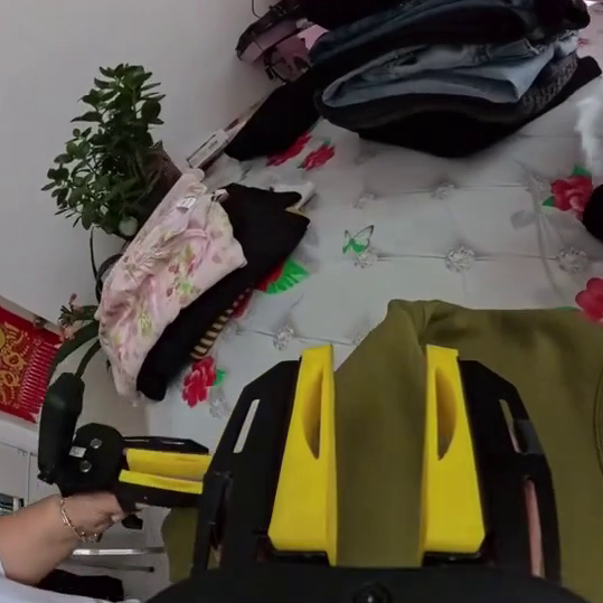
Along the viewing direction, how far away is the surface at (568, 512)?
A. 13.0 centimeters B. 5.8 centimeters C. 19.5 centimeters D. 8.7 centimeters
A.
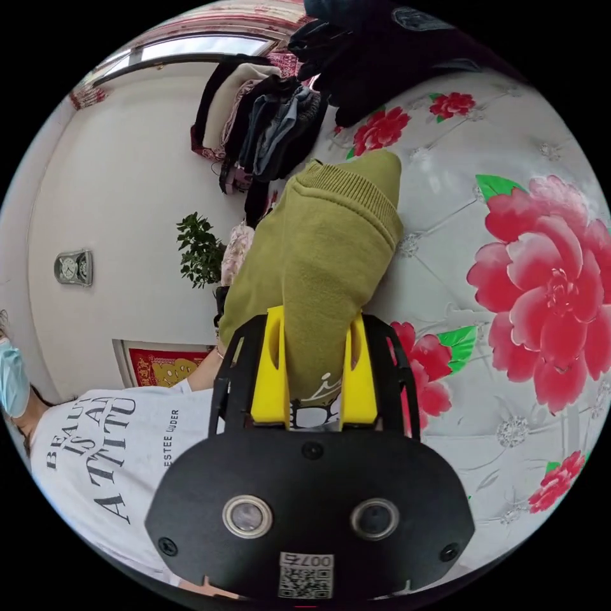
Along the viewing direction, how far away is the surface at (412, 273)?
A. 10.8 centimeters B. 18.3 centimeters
B.
